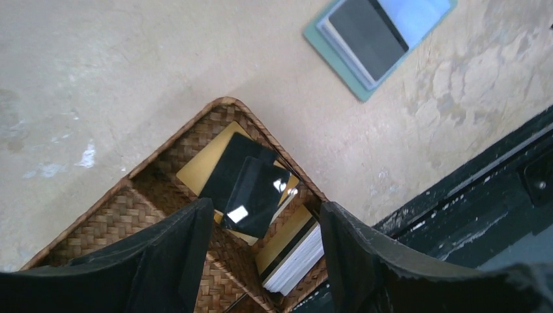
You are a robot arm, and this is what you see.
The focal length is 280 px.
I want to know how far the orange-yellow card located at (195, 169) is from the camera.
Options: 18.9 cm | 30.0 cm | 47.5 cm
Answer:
30.0 cm
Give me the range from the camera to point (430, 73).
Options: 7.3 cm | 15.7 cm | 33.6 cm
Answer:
33.6 cm
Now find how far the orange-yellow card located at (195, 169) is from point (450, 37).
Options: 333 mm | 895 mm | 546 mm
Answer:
333 mm
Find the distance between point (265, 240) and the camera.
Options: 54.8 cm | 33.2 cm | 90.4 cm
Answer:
33.2 cm
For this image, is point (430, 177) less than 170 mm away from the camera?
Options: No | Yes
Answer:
No
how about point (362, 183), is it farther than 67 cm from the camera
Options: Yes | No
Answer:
No
